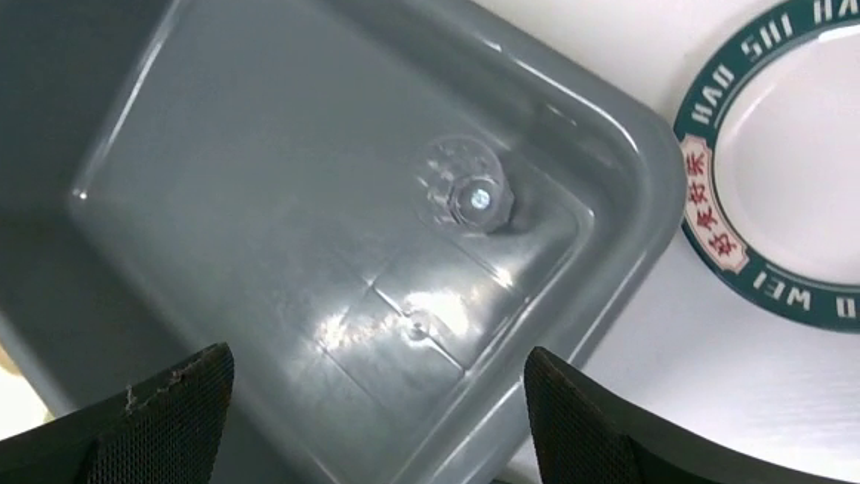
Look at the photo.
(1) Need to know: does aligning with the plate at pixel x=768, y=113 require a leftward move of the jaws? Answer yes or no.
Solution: no
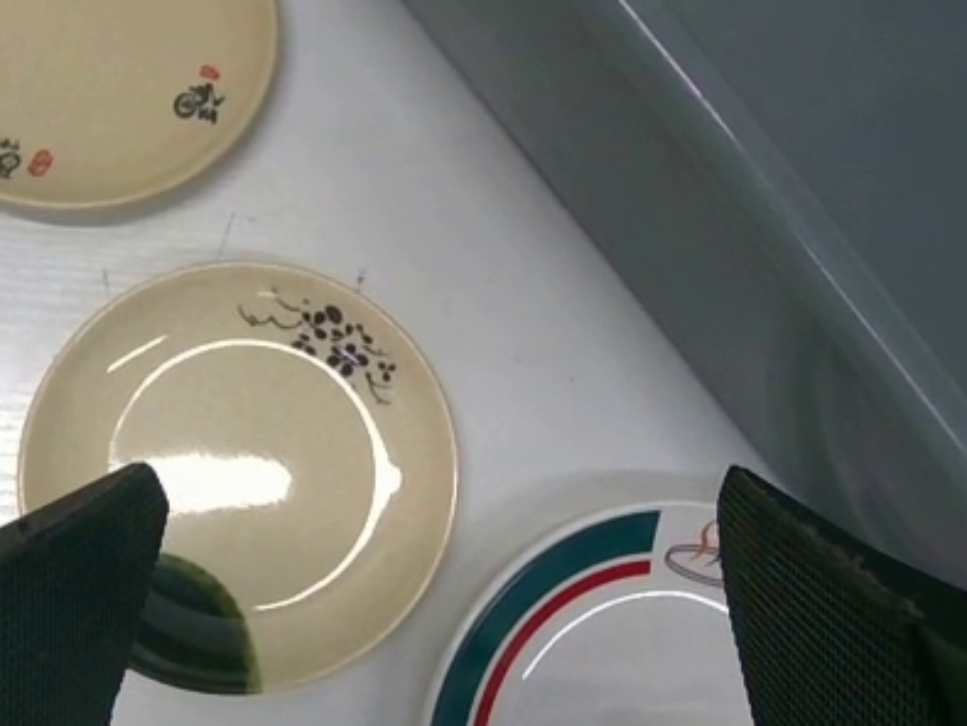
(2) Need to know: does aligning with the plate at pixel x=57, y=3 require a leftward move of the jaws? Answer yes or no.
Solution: yes
